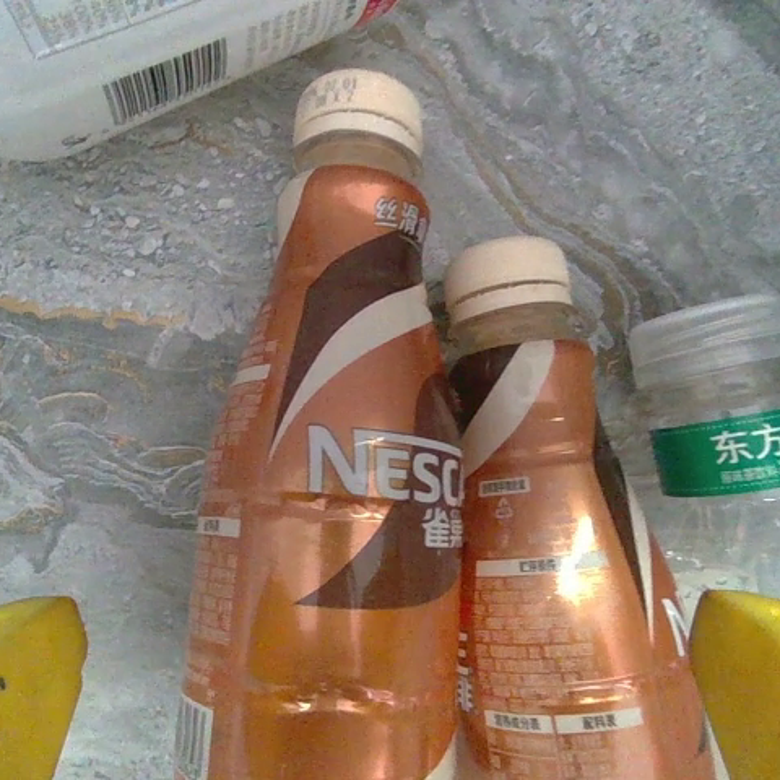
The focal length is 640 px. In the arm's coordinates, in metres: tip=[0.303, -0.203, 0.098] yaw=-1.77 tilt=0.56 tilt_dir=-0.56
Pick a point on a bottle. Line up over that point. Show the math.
Bottle: pixel (322, 678)
Going straight down, the gripper lands at: (356, 594)
Offset right in the image ~ -0.006 m
Offset up in the image ~ -0.015 m
Image right, in the arm's axes = (cos(yaw), sin(yaw)) = (cos(-1.77), sin(-1.77)) = (-0.198, -0.980)
Image up, in the arm's axes = (-sin(yaw), cos(yaw)) = (0.980, -0.198)
Move = offset right * image right + offset up * image up = -0.006 * (-0.198, -0.980) + (-0.015) * (0.980, -0.198) = (-0.014, 0.009) m
Goal = tip + move = (0.303, -0.203) + (-0.014, 0.009) = (0.289, -0.194) m
Distance to move = sqrt((-0.014)**2 + 0.009**2) = 0.017 m
Already lined up (within 0.02 m)? 0.017 < 0.02, so yes
